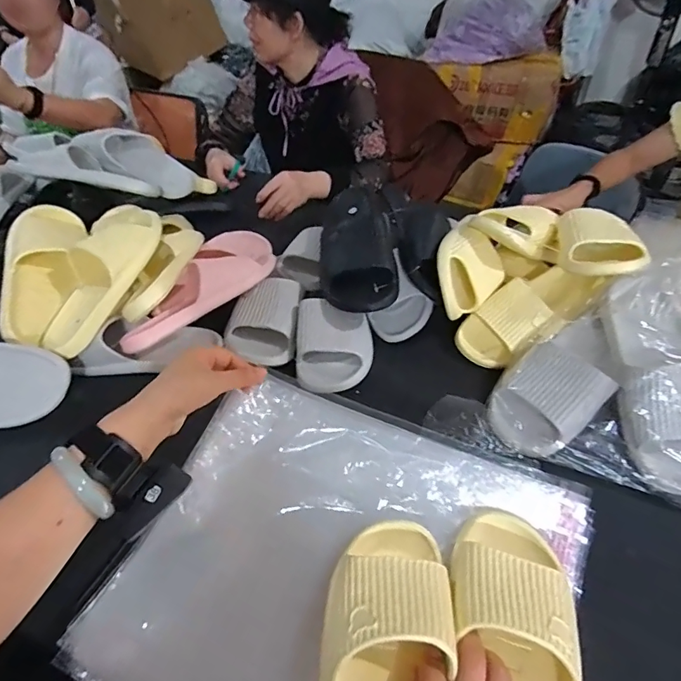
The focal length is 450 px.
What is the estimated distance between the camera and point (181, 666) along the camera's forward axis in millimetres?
386

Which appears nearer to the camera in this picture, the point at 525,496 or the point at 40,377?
the point at 525,496

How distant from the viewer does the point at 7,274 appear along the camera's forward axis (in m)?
0.65

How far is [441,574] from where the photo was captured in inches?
15.33

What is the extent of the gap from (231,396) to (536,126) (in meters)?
2.23

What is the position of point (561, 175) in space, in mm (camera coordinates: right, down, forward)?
(654, -489, 1339)

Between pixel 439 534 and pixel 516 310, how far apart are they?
0.33 metres

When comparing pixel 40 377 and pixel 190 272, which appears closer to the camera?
pixel 40 377

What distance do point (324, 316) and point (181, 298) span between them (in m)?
0.26

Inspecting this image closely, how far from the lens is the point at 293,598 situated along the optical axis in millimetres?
412

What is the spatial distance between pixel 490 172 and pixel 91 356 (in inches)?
79.68

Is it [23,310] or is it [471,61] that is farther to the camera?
[471,61]

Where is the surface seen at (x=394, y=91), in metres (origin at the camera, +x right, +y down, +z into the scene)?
(0.162, -0.753, 1.368)

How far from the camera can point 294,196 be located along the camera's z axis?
95.6 cm

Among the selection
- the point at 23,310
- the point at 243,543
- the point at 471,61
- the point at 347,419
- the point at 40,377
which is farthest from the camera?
the point at 471,61

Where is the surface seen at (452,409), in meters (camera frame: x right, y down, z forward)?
(0.120, 0.075, 0.486)

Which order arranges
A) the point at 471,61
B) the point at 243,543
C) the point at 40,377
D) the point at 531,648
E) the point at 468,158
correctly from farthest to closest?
1. the point at 471,61
2. the point at 468,158
3. the point at 40,377
4. the point at 243,543
5. the point at 531,648

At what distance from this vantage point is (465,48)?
207.6cm

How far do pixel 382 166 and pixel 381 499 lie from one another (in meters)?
0.89

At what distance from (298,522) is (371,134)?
0.96m

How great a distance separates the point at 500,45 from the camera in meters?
2.08

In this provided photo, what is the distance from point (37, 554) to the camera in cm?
32.7

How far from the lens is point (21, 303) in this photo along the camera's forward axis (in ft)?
2.15
